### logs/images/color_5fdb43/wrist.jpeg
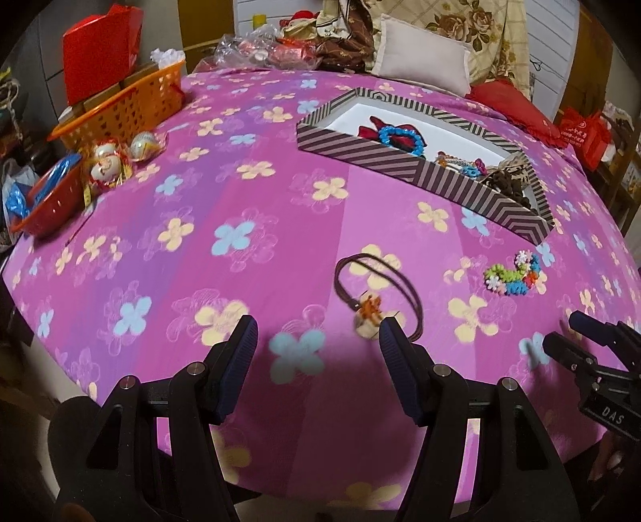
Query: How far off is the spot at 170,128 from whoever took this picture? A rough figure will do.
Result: Measured from the camera, the spot at 170,128 is 0.35 m away.
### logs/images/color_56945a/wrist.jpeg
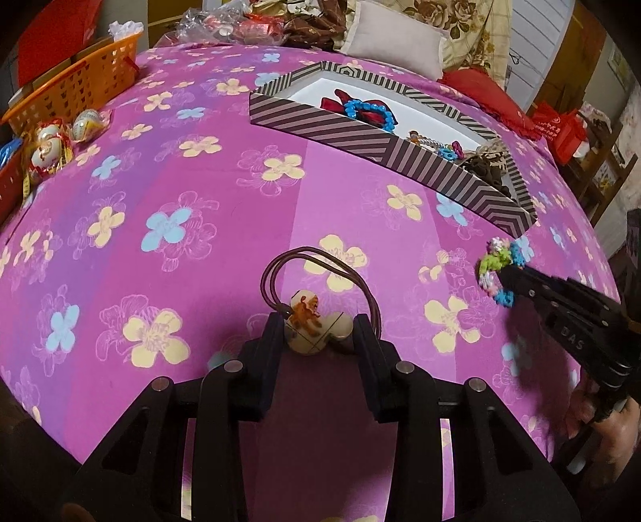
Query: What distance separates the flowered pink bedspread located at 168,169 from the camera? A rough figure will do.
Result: Relative to the camera, the flowered pink bedspread located at 168,169 sits at a depth of 0.18 m.
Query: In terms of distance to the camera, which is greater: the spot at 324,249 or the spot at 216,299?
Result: Of the spot at 324,249 and the spot at 216,299, the one farther from the camera is the spot at 324,249.
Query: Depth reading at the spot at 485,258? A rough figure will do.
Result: The z-distance from the camera to the spot at 485,258 is 0.17 m.
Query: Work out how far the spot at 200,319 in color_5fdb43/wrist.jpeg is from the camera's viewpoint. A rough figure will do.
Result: The camera is separated from the spot at 200,319 in color_5fdb43/wrist.jpeg by 0.16 m.
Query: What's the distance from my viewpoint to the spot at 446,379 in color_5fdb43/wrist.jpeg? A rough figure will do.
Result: The distance from the camera to the spot at 446,379 in color_5fdb43/wrist.jpeg is 0.07 m.
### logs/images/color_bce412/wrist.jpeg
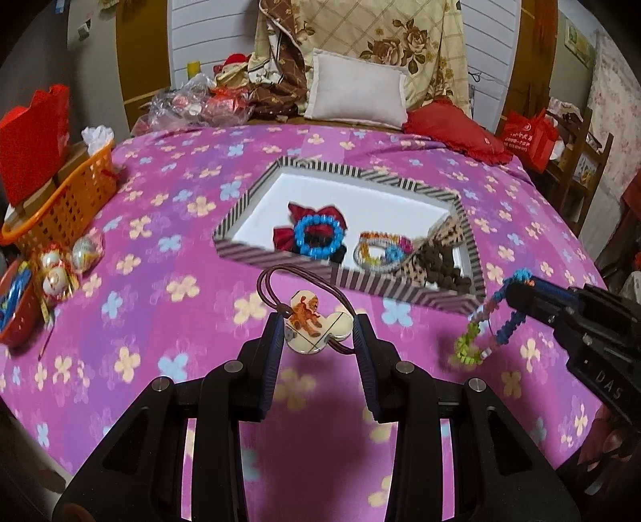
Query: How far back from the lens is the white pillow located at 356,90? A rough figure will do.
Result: The range from the camera to the white pillow located at 356,90 is 0.78 m.
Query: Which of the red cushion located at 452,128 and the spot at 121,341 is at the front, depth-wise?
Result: Weighing the red cushion located at 452,128 against the spot at 121,341 for camera distance, the nearer is the spot at 121,341.
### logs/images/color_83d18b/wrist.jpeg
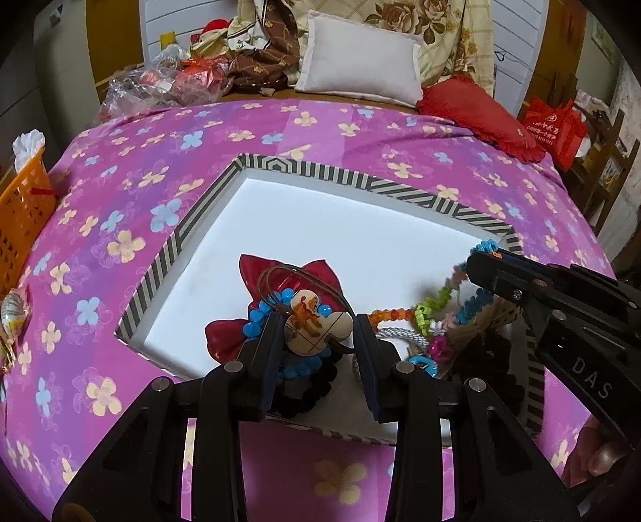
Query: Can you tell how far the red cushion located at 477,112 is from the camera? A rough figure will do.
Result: In camera coordinates, the red cushion located at 477,112 has a depth of 0.48 m.
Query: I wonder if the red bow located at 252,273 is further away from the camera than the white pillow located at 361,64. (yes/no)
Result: No.
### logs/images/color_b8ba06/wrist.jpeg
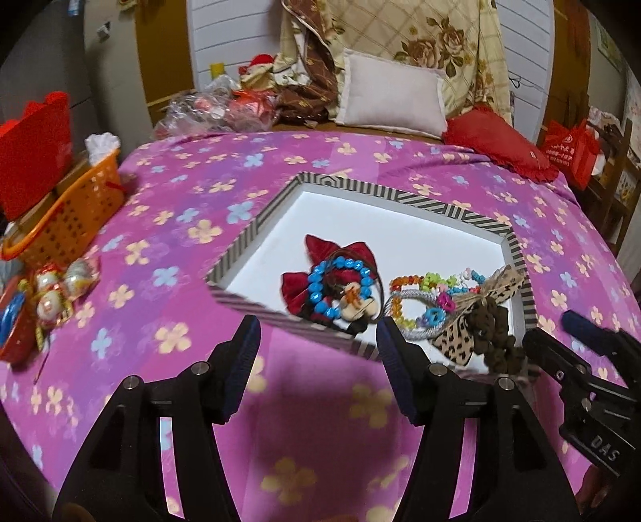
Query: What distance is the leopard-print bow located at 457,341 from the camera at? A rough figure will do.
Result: The estimated depth of the leopard-print bow located at 457,341 from the camera is 0.20 m.
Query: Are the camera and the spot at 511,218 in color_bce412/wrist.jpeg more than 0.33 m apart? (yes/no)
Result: Yes.
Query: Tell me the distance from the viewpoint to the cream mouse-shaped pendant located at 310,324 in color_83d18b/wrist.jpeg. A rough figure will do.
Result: The distance between the lens and the cream mouse-shaped pendant located at 310,324 in color_83d18b/wrist.jpeg is 0.12 m.
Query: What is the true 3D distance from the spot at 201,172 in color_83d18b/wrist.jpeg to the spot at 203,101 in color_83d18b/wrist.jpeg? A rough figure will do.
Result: Going straight from the spot at 201,172 in color_83d18b/wrist.jpeg to the spot at 203,101 in color_83d18b/wrist.jpeg covers 0.41 m.
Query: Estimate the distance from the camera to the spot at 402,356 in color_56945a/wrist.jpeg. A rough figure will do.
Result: The distance between the lens and the spot at 402,356 in color_56945a/wrist.jpeg is 0.13 m.
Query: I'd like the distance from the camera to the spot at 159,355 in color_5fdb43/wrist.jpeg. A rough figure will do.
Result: Looking through the camera, the spot at 159,355 in color_5fdb43/wrist.jpeg is about 0.14 m away.
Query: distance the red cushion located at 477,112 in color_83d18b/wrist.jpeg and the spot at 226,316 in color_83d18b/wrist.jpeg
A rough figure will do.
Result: Straight-line distance, the red cushion located at 477,112 in color_83d18b/wrist.jpeg to the spot at 226,316 in color_83d18b/wrist.jpeg: 0.75 m.
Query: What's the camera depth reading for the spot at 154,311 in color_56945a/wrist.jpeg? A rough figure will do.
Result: The estimated depth of the spot at 154,311 in color_56945a/wrist.jpeg from the camera is 0.12 m.
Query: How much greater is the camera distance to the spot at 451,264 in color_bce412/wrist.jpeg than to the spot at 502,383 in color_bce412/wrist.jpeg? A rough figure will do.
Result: Behind the spot at 502,383 in color_bce412/wrist.jpeg, at a greater camera distance, sits the spot at 451,264 in color_bce412/wrist.jpeg, by 0.09 m.
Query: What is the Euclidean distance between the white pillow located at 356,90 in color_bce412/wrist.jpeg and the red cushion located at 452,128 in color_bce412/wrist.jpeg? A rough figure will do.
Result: Going straight from the white pillow located at 356,90 in color_bce412/wrist.jpeg to the red cushion located at 452,128 in color_bce412/wrist.jpeg covers 0.39 m.
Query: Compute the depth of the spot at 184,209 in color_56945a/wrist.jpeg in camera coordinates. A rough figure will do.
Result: The camera sees the spot at 184,209 in color_56945a/wrist.jpeg at a depth of 0.16 m.
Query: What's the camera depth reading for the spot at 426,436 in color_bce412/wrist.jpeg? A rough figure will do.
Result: Measured from the camera, the spot at 426,436 in color_bce412/wrist.jpeg is 0.05 m away.
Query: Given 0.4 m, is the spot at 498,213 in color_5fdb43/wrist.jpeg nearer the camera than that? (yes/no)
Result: Yes.
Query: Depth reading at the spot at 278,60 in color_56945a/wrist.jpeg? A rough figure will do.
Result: The spot at 278,60 in color_56945a/wrist.jpeg appears at a camera distance of 0.39 m.
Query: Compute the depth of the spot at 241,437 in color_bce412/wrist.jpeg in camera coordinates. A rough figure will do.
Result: The spot at 241,437 in color_bce412/wrist.jpeg has a depth from the camera of 0.16 m.
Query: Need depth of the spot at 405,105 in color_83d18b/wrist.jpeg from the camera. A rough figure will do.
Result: Measured from the camera, the spot at 405,105 in color_83d18b/wrist.jpeg is 0.61 m away.
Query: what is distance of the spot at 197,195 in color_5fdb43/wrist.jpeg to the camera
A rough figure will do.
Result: The distance between the camera and the spot at 197,195 in color_5fdb43/wrist.jpeg comes out to 0.24 m.
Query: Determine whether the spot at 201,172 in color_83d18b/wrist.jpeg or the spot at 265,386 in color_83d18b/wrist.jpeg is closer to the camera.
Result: Depth-wise, of the spot at 201,172 in color_83d18b/wrist.jpeg and the spot at 265,386 in color_83d18b/wrist.jpeg, the nearer is the spot at 265,386 in color_83d18b/wrist.jpeg.
